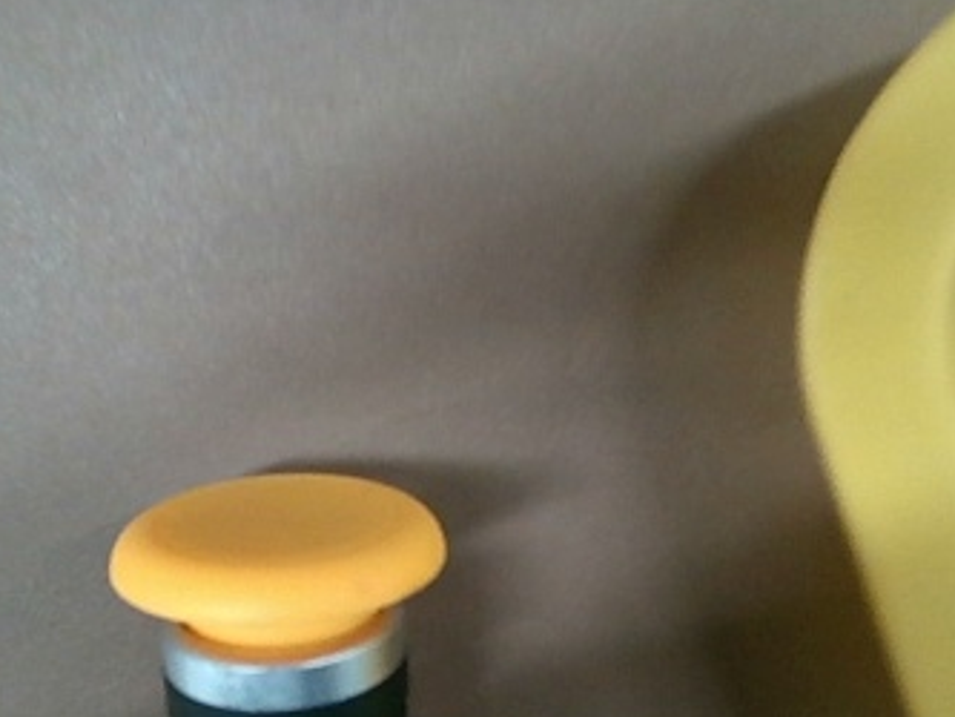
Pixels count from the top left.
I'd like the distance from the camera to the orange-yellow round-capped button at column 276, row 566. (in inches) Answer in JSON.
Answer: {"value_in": 4.9}
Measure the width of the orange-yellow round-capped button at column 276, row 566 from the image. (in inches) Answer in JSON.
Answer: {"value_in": 1.5}
